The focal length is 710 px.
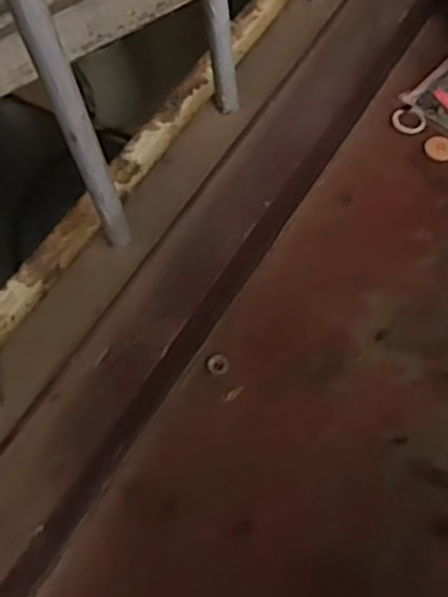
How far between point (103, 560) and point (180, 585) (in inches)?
1.63

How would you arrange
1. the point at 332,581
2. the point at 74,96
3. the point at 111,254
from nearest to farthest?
the point at 74,96
the point at 332,581
the point at 111,254

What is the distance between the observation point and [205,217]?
393 millimetres

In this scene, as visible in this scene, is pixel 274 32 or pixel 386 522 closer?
pixel 386 522

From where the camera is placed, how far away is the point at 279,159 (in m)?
0.415

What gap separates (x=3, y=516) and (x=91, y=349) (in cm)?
9.0

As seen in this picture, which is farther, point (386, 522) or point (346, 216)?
point (346, 216)

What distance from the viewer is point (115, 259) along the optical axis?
38.6cm

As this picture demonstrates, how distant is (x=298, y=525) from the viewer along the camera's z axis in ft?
1.174

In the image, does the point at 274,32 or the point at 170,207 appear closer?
the point at 170,207

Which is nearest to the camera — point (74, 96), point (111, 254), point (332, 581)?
point (74, 96)

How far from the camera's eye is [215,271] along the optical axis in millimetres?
389

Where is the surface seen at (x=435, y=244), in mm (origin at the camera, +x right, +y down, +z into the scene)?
(133, -34, 436)

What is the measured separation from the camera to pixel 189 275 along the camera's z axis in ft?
1.268

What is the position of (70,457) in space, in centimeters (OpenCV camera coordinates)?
(-7.3, 7.6, 34.3)

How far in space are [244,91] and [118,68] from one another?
394 mm

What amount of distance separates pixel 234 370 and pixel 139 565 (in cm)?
11.4

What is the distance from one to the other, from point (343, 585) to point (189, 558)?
0.253 feet

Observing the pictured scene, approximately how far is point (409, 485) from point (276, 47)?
0.278 m

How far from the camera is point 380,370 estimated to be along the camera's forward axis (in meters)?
0.399

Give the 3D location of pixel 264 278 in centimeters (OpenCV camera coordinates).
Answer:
(2.5, -1.2, 43.1)

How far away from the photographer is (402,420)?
38.4 centimetres

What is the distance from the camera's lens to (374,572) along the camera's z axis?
34.7 centimetres
